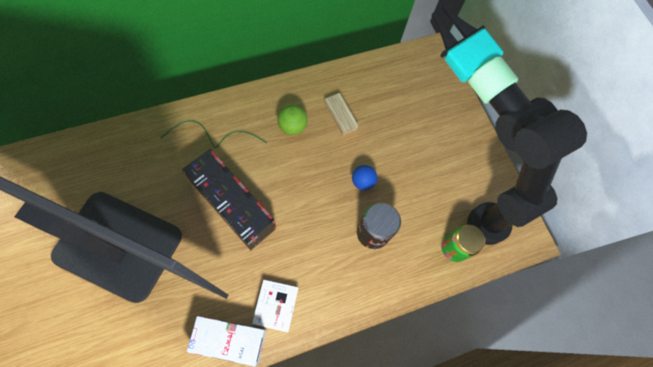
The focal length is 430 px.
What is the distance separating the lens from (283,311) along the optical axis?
0.834 metres

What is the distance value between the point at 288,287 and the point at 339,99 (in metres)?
0.454

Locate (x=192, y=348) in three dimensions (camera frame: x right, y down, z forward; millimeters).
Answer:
(-237, 292, 753)

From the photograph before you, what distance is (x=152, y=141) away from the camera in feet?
3.171

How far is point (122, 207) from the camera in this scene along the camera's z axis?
900 mm

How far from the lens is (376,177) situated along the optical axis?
0.925 metres

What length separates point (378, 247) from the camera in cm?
89.8

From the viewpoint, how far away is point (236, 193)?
0.861m

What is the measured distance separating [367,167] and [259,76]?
578 mm

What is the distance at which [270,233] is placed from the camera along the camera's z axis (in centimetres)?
90.9

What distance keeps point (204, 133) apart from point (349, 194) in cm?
36.2

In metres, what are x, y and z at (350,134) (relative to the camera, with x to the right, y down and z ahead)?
(0.058, -0.116, 1.006)

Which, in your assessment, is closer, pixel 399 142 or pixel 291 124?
pixel 291 124

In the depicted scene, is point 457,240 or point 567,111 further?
point 457,240

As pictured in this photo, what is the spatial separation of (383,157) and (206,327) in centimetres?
52.4

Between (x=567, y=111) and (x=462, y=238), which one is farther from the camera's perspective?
(x=462, y=238)

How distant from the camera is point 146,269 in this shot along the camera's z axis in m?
0.860
